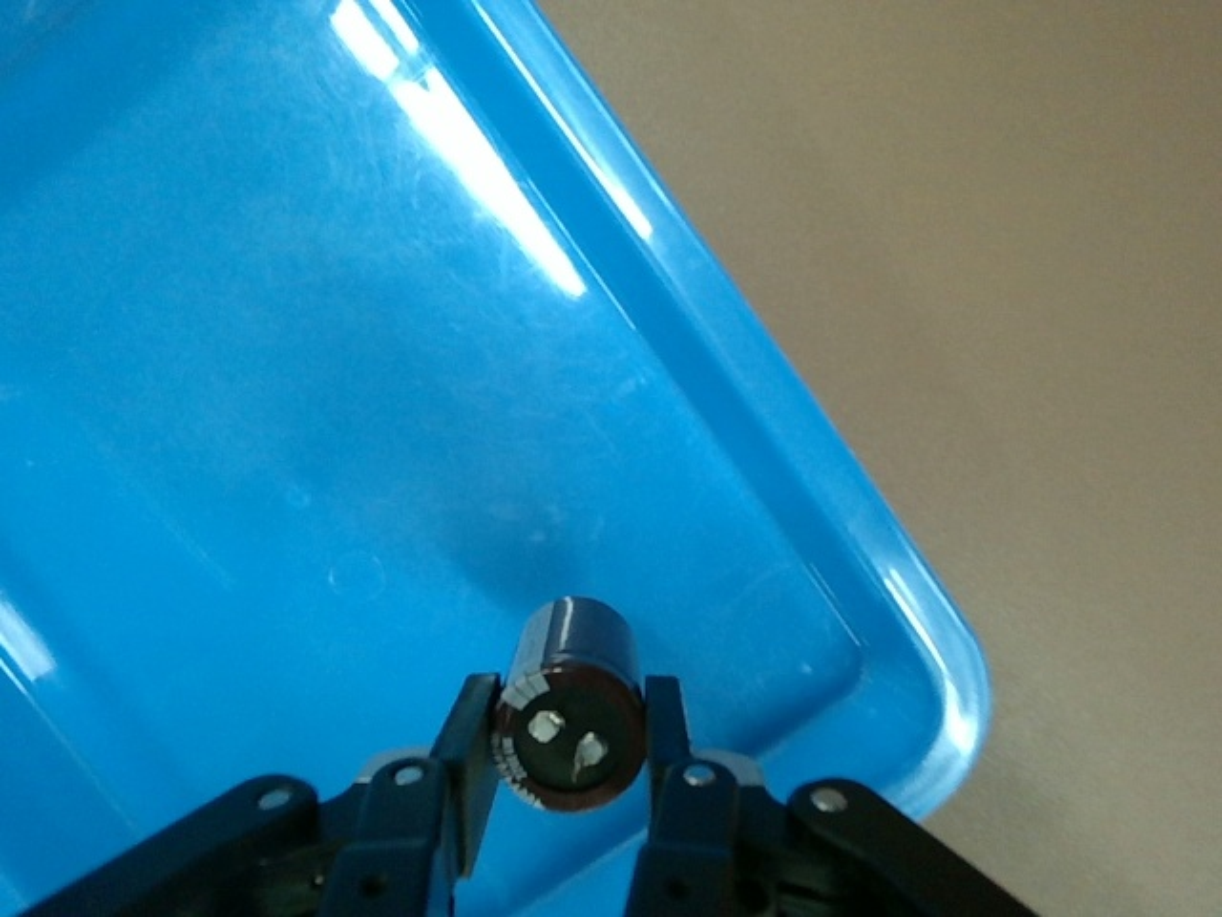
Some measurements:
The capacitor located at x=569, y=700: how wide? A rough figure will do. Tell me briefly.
3 cm
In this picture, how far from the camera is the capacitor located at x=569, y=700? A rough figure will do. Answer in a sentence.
Its depth is about 14 cm.
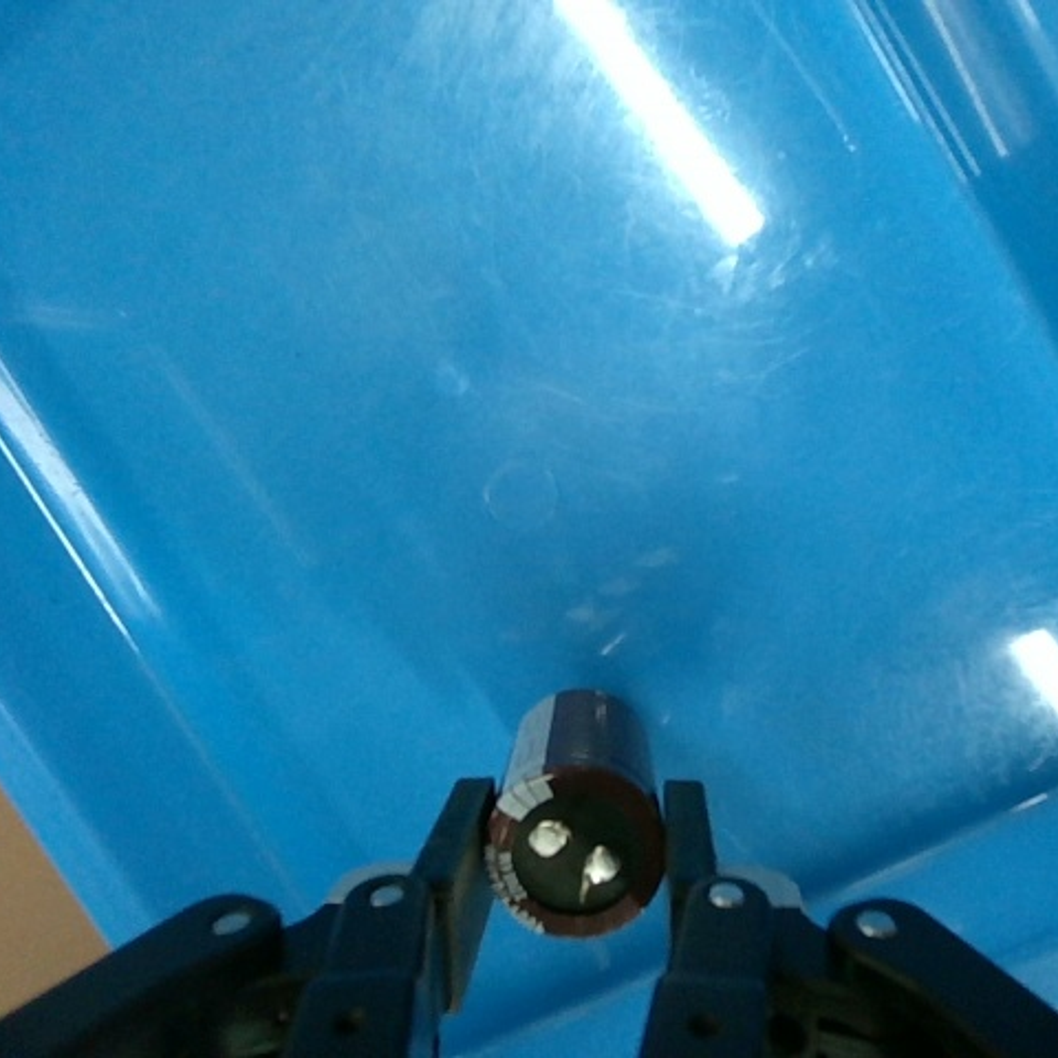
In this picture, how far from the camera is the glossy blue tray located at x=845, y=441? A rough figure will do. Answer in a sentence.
Its depth is about 18 cm.
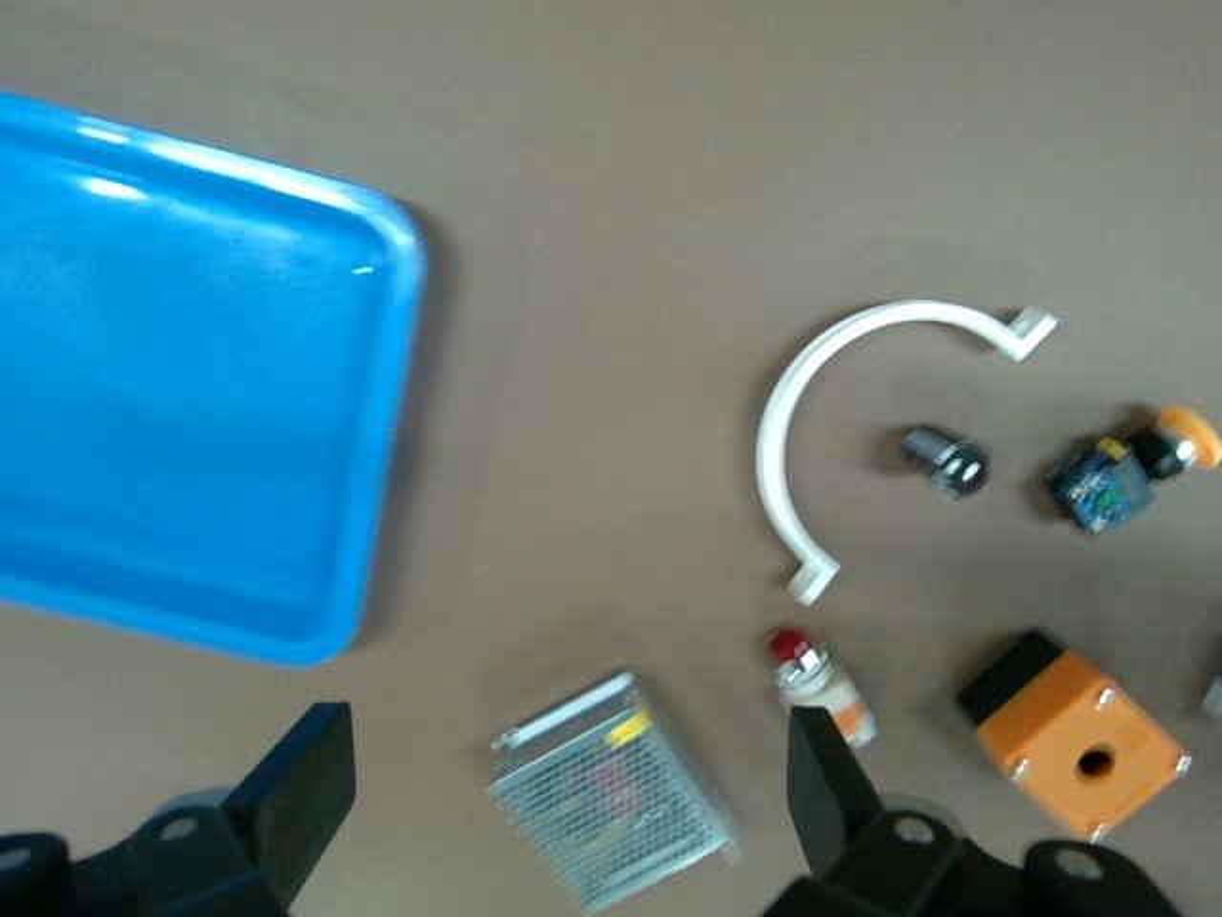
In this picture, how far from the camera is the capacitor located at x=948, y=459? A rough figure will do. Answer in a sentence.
Its depth is about 37 cm.
